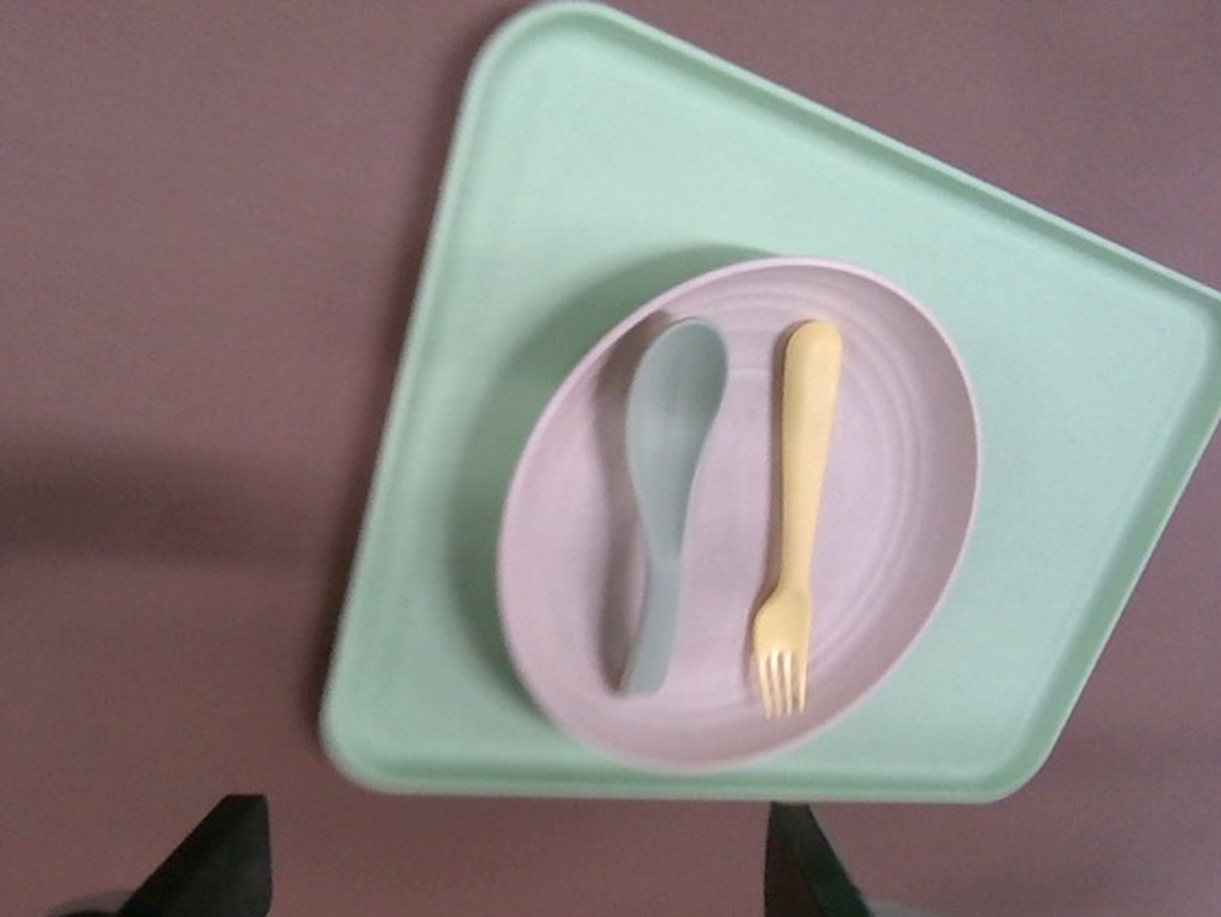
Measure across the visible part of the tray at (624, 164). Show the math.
Real span ≈ 26.8 cm
Edges: (591, 794), (894, 142)
Apparent span = √((894 − 591)² + (794 − 142)²) = 719 px
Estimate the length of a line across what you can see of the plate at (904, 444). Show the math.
Real span ≈ 19.3 cm
Edges: (615, 757), (859, 269)
Apparent span = √((859 − 615)² + (757 − 269)²) = 546 px
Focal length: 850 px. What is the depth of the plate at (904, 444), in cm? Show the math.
Depth = focal length × real span / apparent span = 850 × 19.3 / 546 = 30.0 cm
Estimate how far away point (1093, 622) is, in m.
0.42
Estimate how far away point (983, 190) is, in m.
0.31
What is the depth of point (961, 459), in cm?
32.8
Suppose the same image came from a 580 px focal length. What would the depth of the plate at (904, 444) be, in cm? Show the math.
Depth = focal length × real span / apparent span = 580 × 19.3 / 546 = 20.5 cm
